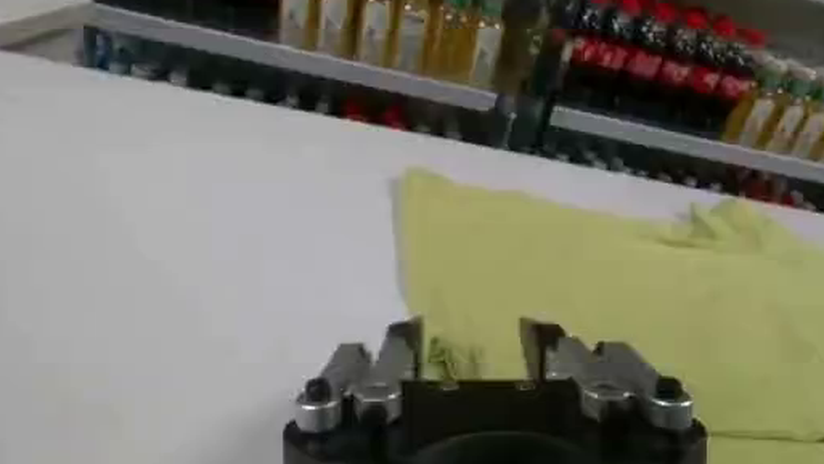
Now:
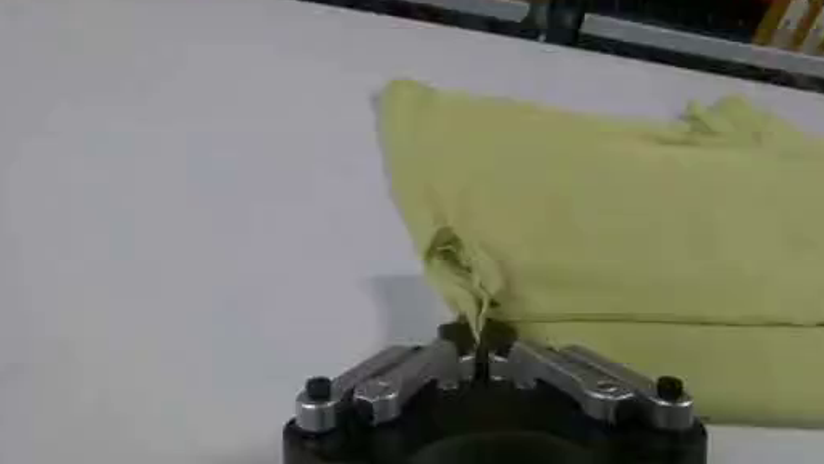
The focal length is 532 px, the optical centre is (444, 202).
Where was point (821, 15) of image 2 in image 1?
[785, 116]
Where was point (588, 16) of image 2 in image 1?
[557, 109]
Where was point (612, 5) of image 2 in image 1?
[582, 98]
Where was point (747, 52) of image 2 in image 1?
[716, 149]
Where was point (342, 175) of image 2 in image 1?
[226, 370]
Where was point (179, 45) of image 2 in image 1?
[55, 159]
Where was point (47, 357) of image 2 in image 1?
out of view
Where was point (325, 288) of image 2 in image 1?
out of view
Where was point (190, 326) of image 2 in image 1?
out of view
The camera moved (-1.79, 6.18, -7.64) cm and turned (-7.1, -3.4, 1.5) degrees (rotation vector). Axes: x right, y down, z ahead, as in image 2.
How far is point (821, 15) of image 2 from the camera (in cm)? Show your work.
In image 1: (785, 116)
Lens distortion: small
Corrected for the turn = (785, 116) rotated by (7.1, 3.4, -1.5) degrees = (839, 31)
Shift in x = 839 - 821 = 18 px
Pixels from centre = 839 - 444 = 395 px
Depth = (focal length × move right - pixels from centre × move ahead) / shift = (532 × (-1.79) - 395 × (-7.64)) / 18 = (-952.28 - (-3017.8)) / 18 = 2065.52 / 18 = 114.8 cm
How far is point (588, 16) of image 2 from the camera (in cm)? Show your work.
In image 1: (557, 109)
Lens distortion: small
Corrected for the turn = (557, 109) rotated by (7.1, 3.4, -1.5) degrees = (591, 34)
Shift in y = 34 - 16 = 18 px
Pixels from centre = 34 - 202 = -168 px
Depth = (focal length × move down - pixels from centre × move ahead) / shift = (532 × 6.18 - (-168) × (-7.64)) / 18 = (3287.76 - 1283.52) / 18 = 2004.24 / 18 = 111.3 cm
